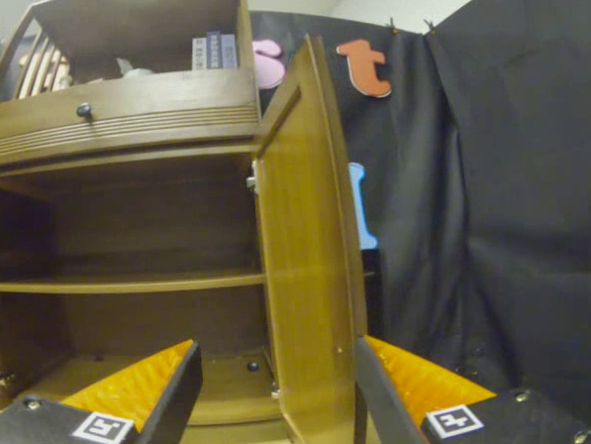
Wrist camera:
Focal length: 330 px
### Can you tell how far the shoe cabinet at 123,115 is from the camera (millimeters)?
Maybe 437 mm.

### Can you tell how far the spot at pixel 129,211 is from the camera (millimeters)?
Maybe 754 mm.

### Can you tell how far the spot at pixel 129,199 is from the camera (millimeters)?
Maybe 756 mm.

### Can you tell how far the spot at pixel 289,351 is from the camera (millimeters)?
Maybe 388 mm.

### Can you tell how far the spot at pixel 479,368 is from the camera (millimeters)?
Maybe 895 mm.

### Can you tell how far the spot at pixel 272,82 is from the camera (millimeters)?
Maybe 970 mm.

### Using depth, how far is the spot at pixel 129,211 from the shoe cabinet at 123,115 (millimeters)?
~393 mm

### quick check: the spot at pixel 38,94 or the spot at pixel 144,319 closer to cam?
The spot at pixel 38,94, by the look of it.

